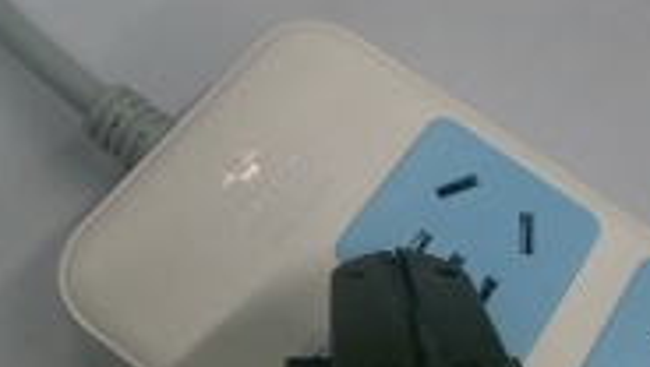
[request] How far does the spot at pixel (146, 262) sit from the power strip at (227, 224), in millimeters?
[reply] 14
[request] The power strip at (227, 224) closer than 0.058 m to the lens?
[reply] Nope.
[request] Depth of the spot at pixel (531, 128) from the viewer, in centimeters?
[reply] 17.2
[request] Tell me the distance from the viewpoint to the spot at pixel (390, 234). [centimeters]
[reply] 12.3
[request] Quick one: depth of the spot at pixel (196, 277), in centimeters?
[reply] 11.6
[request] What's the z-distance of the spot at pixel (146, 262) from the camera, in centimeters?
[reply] 11.5
